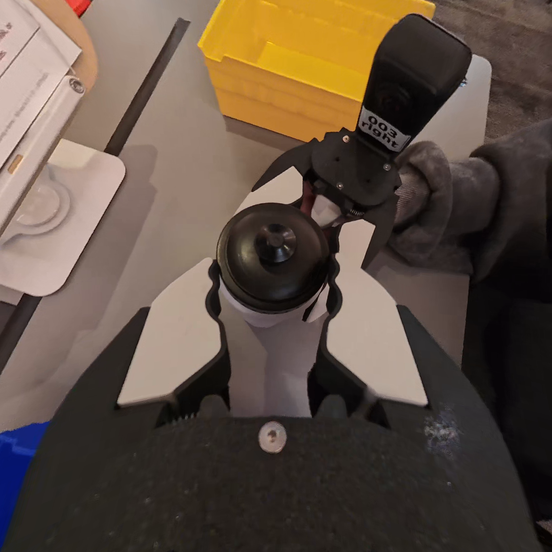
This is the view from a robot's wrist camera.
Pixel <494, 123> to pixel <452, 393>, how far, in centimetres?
192.2 cm
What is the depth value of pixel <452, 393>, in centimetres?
6.1 cm
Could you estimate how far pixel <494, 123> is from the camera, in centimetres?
129.7 cm
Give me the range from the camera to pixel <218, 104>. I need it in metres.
0.395 m
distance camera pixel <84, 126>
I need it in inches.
14.5 in
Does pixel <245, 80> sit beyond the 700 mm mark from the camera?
No
